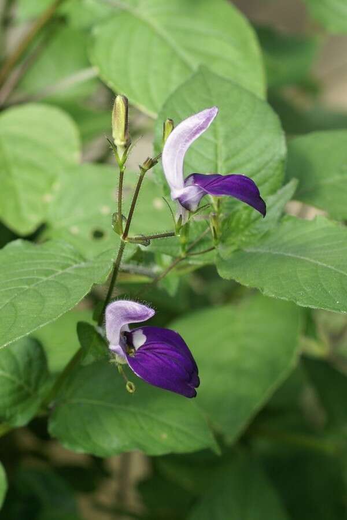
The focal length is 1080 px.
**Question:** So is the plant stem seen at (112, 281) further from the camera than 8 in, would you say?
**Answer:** Yes.

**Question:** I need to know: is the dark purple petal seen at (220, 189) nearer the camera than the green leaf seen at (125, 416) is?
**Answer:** Yes.

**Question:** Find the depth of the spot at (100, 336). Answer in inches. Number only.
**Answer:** 15.1

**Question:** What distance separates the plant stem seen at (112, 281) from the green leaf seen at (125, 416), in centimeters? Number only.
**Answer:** 7.5

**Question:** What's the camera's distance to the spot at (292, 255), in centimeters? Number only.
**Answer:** 38.1

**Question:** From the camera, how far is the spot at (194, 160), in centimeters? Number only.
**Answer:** 43.1

